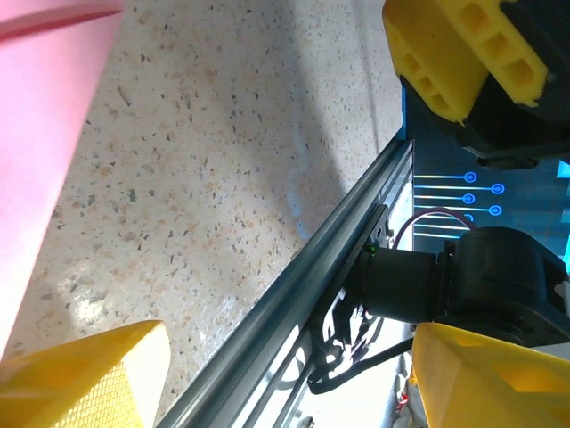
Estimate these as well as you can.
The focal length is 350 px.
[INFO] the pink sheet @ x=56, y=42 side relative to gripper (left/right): Left
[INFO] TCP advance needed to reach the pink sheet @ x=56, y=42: 0.9 inches
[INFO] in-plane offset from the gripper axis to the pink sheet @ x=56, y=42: Left 2.2 inches; up 2.8 inches
